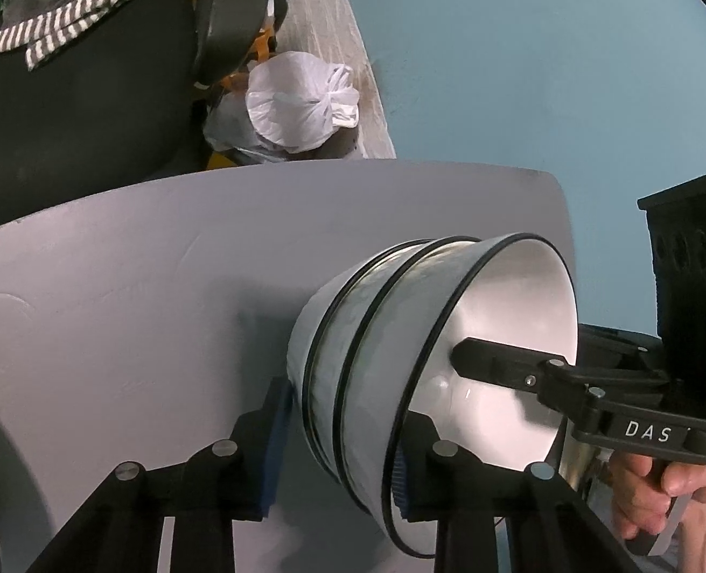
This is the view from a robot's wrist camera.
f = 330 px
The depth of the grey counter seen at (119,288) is 117 millimeters.
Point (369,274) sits 108 millimeters from the camera.
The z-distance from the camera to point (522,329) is 138 millimeters.
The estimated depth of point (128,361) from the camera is 118 millimeters.
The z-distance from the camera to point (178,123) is 323 millimeters.
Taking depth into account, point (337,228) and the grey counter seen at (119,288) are 110 millimeters apart.
